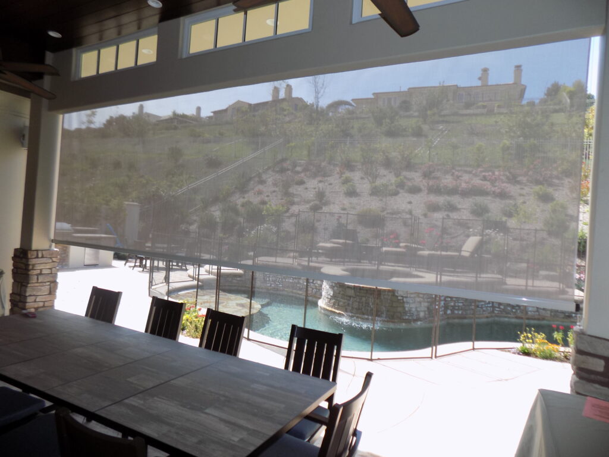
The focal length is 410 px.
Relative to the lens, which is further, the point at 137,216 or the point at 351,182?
the point at 137,216

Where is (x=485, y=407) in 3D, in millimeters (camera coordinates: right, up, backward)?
(1653, -1631, -3697)

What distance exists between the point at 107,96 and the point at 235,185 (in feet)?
7.07

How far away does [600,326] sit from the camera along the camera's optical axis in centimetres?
223

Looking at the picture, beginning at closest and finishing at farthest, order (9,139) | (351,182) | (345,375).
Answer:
1. (351,182)
2. (345,375)
3. (9,139)

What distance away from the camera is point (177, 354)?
2486 millimetres

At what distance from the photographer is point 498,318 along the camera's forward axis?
10.9 metres

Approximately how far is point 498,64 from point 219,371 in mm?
2600

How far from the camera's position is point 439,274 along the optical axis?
2797 mm

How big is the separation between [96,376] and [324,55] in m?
2.70

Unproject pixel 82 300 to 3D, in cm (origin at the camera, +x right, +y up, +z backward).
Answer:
(-426, -138, -779)

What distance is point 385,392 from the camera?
12.8ft

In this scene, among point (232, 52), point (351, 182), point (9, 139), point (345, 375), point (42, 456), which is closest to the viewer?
point (42, 456)

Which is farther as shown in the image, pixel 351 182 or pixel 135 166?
pixel 135 166

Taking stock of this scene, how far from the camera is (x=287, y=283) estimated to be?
11336 millimetres

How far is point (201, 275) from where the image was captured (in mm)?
11781

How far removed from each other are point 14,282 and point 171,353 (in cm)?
377

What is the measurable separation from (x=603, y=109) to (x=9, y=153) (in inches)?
248

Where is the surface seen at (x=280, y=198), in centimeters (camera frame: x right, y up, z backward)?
(-21, 26, -349)

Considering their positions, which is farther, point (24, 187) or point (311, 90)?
point (24, 187)

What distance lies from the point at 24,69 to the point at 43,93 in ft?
1.00

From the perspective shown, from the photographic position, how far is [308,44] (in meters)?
3.29

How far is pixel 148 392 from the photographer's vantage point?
1881 mm
